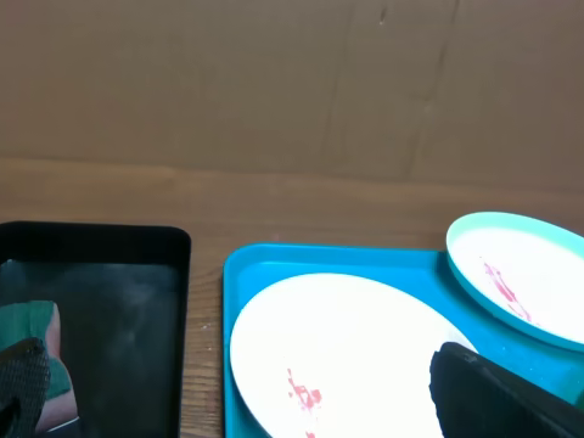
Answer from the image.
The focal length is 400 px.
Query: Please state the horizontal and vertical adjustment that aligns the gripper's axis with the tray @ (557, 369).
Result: 25.4 centimetres right, 17.4 centimetres down
